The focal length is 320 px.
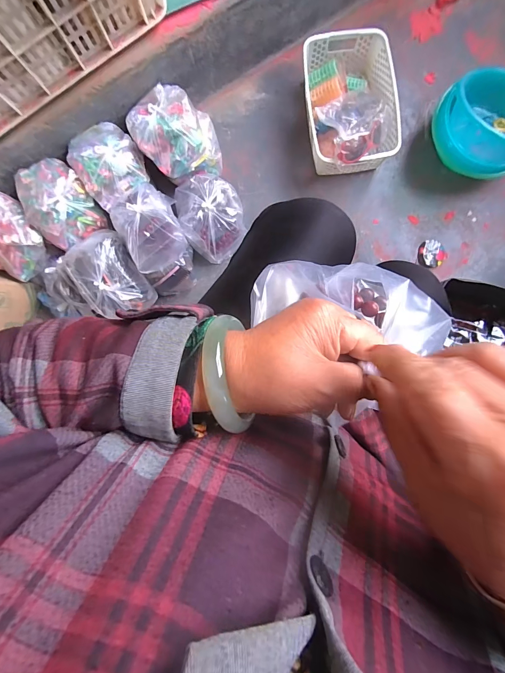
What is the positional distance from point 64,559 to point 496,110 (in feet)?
3.455

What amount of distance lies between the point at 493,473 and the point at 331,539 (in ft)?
0.348

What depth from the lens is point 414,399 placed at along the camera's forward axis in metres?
0.132

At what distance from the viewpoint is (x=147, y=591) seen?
13.1 cm

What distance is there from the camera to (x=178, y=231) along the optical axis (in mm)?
639

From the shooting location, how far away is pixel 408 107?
2.586 ft

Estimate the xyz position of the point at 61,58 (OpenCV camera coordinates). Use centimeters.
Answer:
(-34.2, -49.8, 55.6)

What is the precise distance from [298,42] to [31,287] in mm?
889

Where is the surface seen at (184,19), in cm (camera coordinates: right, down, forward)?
(-13.5, -62.7, 60.8)

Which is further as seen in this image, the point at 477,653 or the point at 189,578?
the point at 477,653

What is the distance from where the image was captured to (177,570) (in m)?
0.139

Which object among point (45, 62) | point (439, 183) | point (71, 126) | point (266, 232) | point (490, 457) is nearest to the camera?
point (490, 457)

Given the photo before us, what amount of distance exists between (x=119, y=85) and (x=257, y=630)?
33.54 inches

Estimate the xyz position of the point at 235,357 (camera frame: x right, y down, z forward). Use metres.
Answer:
(-0.010, 0.011, 0.183)

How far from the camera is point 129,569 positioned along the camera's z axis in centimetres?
13.8

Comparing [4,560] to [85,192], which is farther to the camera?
[85,192]

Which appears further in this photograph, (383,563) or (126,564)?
(383,563)

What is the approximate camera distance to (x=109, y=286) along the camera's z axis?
0.650 meters

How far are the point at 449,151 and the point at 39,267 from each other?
3.270ft

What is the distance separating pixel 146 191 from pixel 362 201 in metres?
0.521

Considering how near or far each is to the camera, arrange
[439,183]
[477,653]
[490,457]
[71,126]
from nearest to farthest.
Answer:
[490,457] < [477,653] < [71,126] < [439,183]

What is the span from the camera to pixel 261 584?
0.514 ft

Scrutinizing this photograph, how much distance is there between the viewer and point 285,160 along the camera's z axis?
31.14 inches
